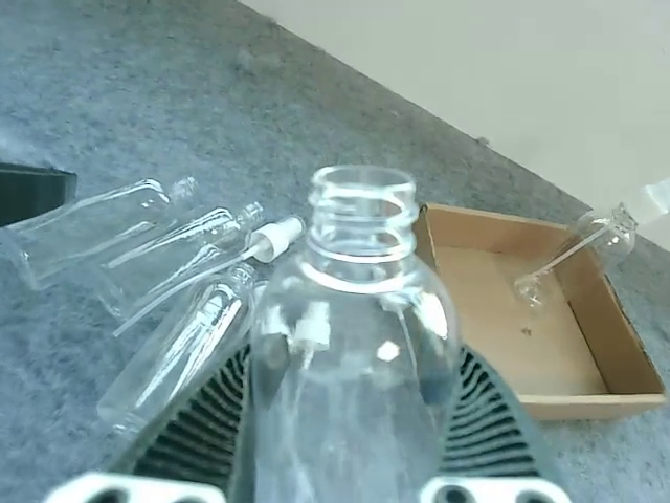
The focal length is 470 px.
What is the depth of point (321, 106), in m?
0.451
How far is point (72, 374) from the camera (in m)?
0.247
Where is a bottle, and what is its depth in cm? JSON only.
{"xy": [205, 329], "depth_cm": 27.9}
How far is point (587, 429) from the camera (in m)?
0.330
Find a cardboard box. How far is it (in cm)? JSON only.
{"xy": [573, 361], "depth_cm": 36.2}
